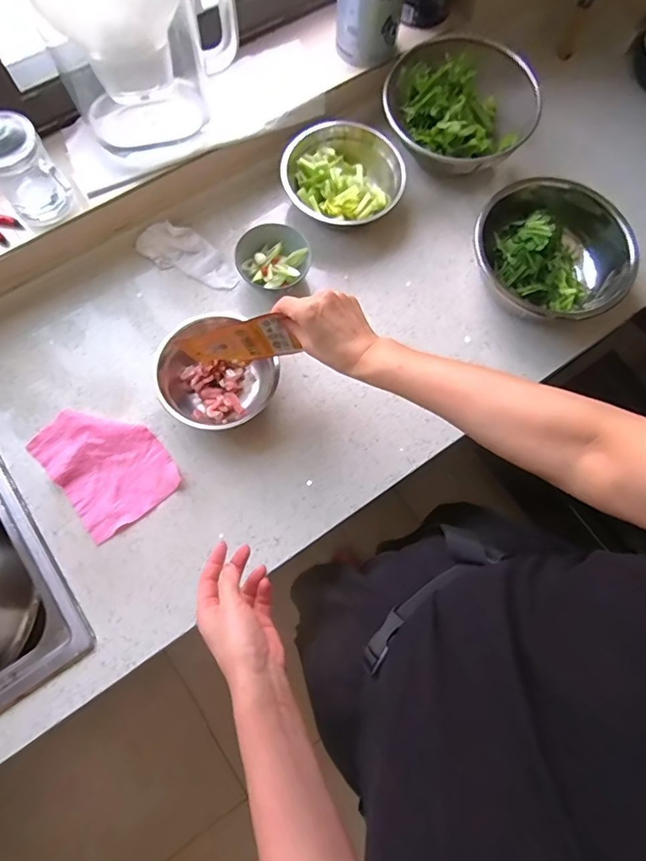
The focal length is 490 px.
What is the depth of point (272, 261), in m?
0.722
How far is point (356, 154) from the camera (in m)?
0.732
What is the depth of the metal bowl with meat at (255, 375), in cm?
68.2
